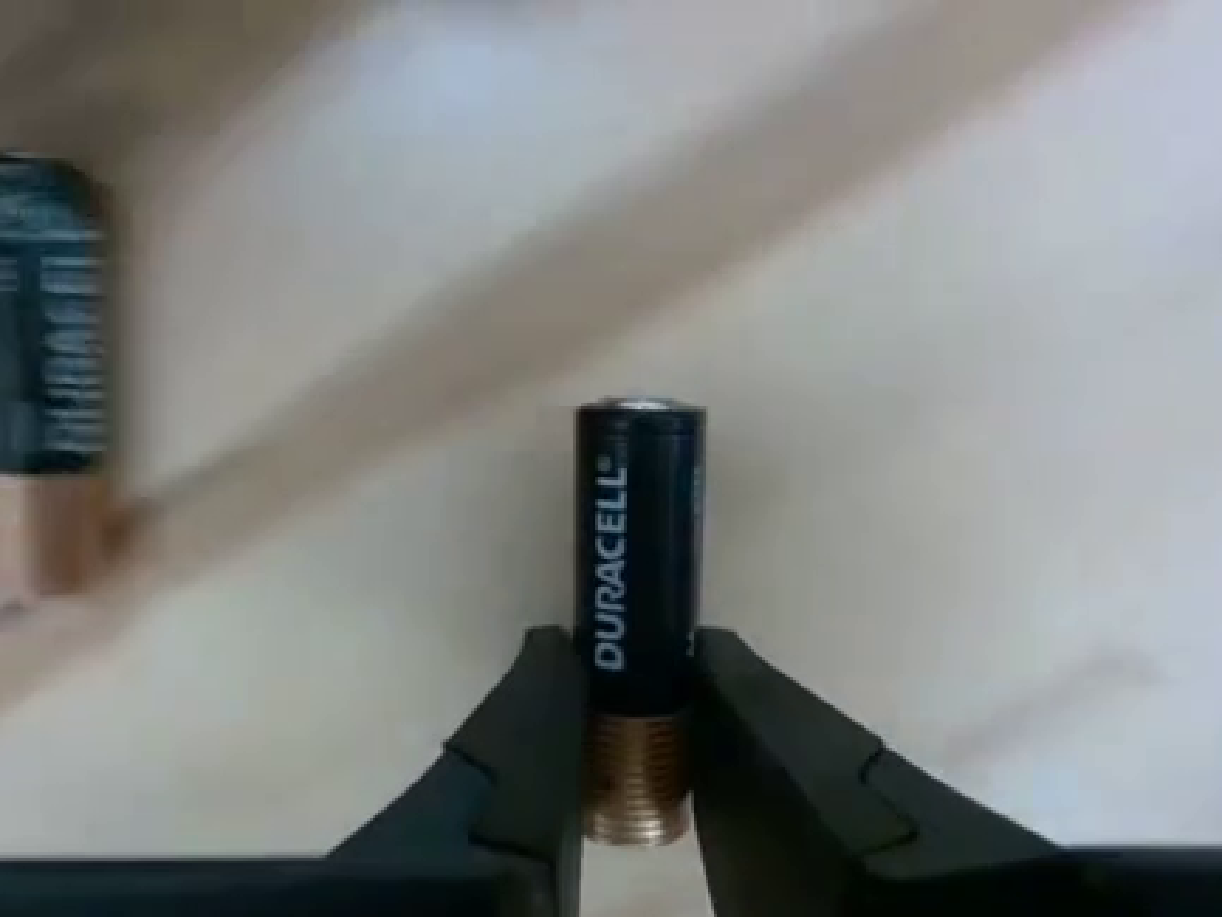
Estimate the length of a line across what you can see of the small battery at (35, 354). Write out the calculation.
Real size ≈ 5.2 cm
Edges: (28, 157), (45, 597)
Size in the image = sqrt((45 - 28)^2 + (597 - 157)^2) = 440 px
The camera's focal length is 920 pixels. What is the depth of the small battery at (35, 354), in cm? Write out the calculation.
Distance from the camera = focal length * real size / size in the image = 920 * 5.2 / 440 = 10.9 cm
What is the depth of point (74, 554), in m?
0.115
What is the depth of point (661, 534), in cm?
9.3
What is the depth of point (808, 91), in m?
0.103
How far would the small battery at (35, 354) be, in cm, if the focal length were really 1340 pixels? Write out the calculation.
Distance from the camera = focal length * real size / size in the image = 1340 * 5.2 / 440 = 15.8 cm
